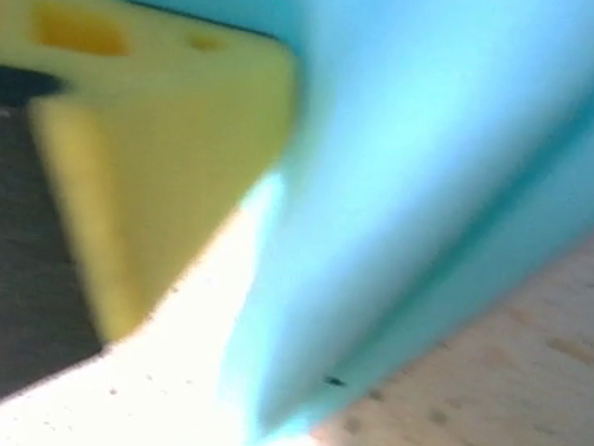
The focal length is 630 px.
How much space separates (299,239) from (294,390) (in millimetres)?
27

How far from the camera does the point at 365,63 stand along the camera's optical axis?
0.256 ft

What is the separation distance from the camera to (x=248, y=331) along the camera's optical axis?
0.108 metres

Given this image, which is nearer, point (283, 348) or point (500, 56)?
point (500, 56)

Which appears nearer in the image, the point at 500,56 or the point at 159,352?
the point at 500,56

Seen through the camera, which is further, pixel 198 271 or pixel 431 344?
pixel 198 271

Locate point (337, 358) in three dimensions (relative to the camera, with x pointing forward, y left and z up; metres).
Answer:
(0.093, -0.006, -0.020)

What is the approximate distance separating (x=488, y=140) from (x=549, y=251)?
1.3 cm

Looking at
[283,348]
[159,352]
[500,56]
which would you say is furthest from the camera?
[159,352]

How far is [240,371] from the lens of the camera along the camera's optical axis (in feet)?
0.368

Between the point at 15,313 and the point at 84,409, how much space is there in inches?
4.58

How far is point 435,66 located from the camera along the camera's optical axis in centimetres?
7.1

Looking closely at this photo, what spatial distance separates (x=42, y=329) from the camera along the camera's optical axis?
0.067 metres

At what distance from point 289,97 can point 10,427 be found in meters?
0.199

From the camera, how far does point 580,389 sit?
2.75 inches

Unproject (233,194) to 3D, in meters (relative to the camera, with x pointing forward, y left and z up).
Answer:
(0.080, 0.008, 0.003)

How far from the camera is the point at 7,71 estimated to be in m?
0.053

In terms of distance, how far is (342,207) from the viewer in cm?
8.5

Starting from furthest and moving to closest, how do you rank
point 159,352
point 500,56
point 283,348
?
point 159,352
point 283,348
point 500,56

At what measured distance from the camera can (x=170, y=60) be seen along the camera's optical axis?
67 millimetres

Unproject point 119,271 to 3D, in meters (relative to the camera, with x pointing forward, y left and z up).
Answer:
(0.066, 0.019, -0.005)
